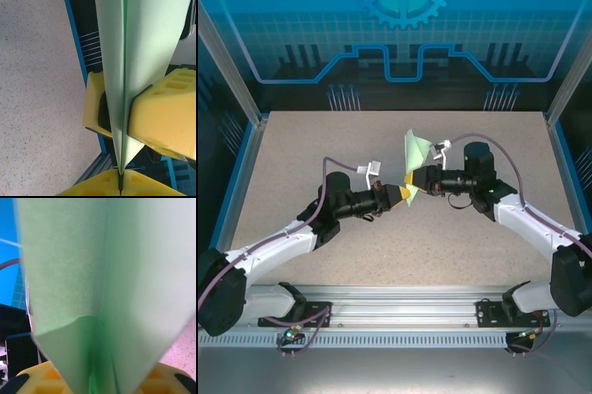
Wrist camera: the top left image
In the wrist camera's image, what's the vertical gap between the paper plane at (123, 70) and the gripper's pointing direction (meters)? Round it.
Move 0.05 meters up.
